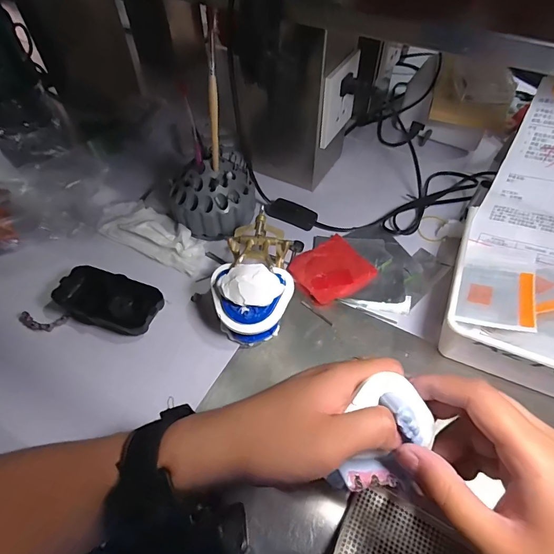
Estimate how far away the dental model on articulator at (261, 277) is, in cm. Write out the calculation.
Edge pixels: (275, 228), (230, 339)
Physical span: about 12.4 cm
Span in pixels = sqrt((275 - 230)^2 + (339 - 228)^2) = 120 px
Focal length: about 380 px
Depth = focal length * physical span / span in pixels = 380 * 12.4 / 120 = 39.3 cm
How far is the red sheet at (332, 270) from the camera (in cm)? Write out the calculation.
Edge pixels: (303, 291), (362, 256)
Physical span: about 7.8 cm
Span in pixels = sqrt((362 - 303)^2 + (291 - 256)^2) = 69 px
Depth = focal length * physical span / span in pixels = 380 * 7.8 / 69 = 43.0 cm
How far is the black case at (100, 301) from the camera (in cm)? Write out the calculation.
Edge pixels: (59, 281), (159, 311)
Physical span: about 10.8 cm
Span in pixels = sqrt((159 - 59)^2 + (311 - 281)^2) = 104 px
Depth = focal length * physical span / span in pixels = 380 * 10.8 / 104 = 39.5 cm
